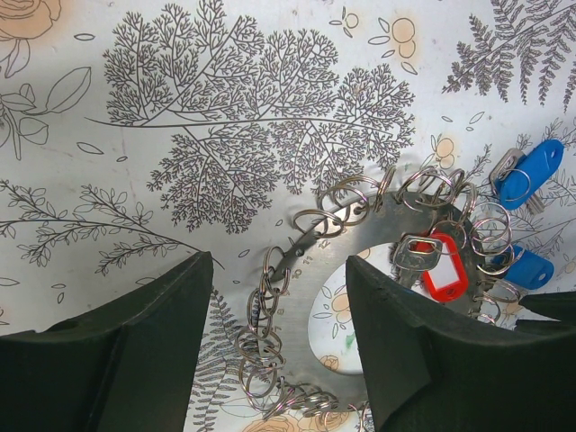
the point at (398, 48) camera depth: 150 millimeters
the point at (338, 286) / the point at (398, 48) distance: 116 millimeters
more distant of the point at (338, 286) / the point at (545, 260): The point at (545, 260)
more distant: the point at (443, 180) or the point at (78, 18): The point at (443, 180)
Distance (the point at (306, 381), the point at (443, 180)): 133 millimeters
distance from camera to the point at (282, 408): 203 millimeters
measured distance the point at (78, 18) to the point at (545, 260): 275 millimeters
